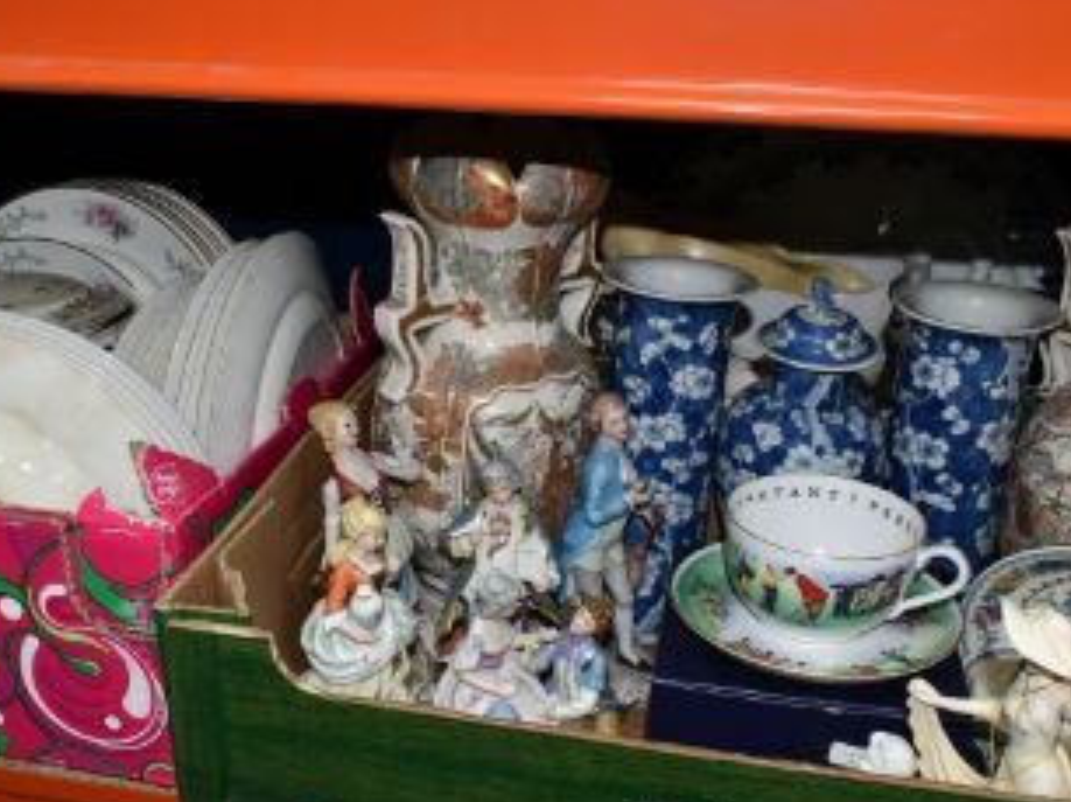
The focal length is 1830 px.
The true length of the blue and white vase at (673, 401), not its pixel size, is 229 mm.
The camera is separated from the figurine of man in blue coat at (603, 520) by 1040 mm.
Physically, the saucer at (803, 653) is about 157 mm in length.
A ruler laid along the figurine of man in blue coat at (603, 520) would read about 149 mm.
